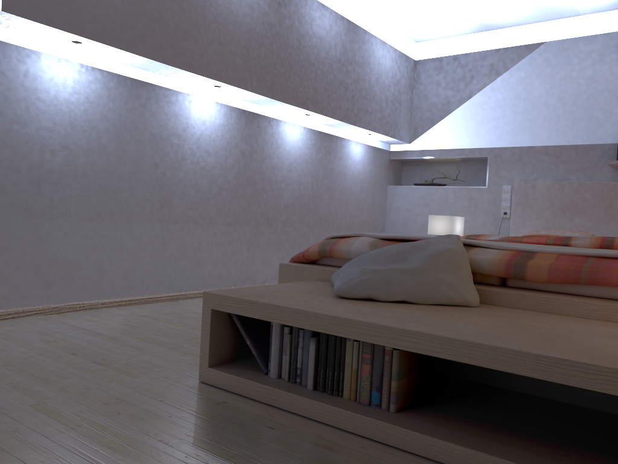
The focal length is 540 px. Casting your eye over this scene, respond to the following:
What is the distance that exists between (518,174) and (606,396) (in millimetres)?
3475

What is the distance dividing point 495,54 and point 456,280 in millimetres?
3755

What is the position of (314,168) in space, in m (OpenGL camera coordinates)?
(0.04, 0.53, -4.49)

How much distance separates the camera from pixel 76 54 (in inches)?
110

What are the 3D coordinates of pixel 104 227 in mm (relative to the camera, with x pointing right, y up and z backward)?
(-1135, 25, -2975)

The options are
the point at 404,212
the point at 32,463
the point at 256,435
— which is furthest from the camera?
the point at 404,212

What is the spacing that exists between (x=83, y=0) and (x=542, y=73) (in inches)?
147

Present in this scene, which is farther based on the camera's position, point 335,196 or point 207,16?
point 335,196

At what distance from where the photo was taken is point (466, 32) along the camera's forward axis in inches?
197

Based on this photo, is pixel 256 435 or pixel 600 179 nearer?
pixel 256 435

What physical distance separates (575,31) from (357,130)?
1.98 metres

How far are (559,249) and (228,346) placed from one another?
1.27 metres

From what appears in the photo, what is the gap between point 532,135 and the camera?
4672 mm

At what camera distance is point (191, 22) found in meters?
3.09

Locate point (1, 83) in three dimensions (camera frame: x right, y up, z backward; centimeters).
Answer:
(-144, 70, -250)

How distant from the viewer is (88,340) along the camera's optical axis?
2.26m

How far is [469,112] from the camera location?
5.02 metres

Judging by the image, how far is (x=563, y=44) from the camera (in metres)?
4.53

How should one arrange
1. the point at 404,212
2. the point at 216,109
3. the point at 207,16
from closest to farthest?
1. the point at 207,16
2. the point at 216,109
3. the point at 404,212

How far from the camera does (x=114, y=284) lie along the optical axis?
305 centimetres

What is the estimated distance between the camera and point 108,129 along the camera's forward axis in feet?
9.71

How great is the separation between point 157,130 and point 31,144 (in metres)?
0.76

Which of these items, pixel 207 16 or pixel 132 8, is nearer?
pixel 132 8
